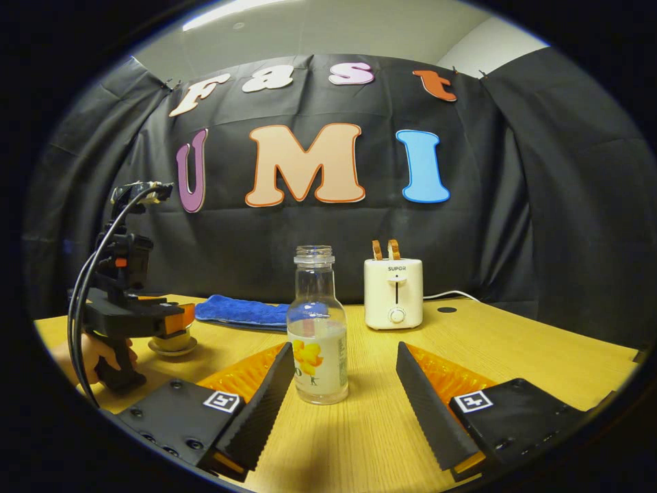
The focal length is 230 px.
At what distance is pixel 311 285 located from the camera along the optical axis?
214 mm

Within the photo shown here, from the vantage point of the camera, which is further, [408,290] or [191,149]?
[191,149]

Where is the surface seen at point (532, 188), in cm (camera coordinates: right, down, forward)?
(78.2, -26.9, 54.6)

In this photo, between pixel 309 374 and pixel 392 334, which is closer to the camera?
pixel 309 374

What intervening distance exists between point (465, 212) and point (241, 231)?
0.772m

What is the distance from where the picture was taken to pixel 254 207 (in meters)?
0.703

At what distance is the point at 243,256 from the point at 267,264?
0.307 ft

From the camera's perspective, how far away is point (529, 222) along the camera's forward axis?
1.898 feet

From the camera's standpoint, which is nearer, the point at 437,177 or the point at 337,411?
the point at 337,411

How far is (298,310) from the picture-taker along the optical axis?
0.207 metres

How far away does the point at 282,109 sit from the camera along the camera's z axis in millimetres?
692

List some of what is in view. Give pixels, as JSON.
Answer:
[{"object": "uncapped water bottle", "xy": [319, 342]}, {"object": "teacup", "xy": [172, 342]}]

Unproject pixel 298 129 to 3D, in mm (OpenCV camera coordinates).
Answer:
(-120, -480, 685)

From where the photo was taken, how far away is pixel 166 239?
0.718 meters

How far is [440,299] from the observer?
689mm

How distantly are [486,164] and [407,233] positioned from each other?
471 mm

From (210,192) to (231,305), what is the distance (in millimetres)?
457

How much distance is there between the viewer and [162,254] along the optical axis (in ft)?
2.353
